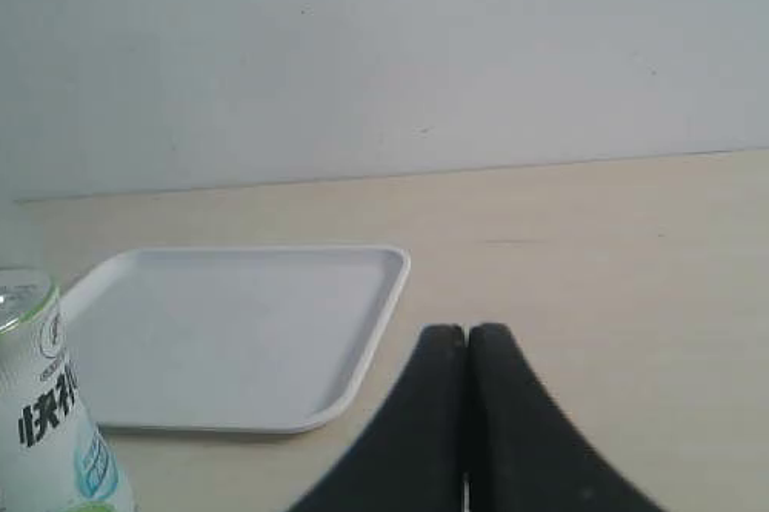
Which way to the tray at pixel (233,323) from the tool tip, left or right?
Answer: Easy: left.
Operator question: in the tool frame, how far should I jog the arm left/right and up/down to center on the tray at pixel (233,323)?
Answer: Shift 0.152m left and 0.205m down.
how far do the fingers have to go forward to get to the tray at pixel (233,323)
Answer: 0.351m more.
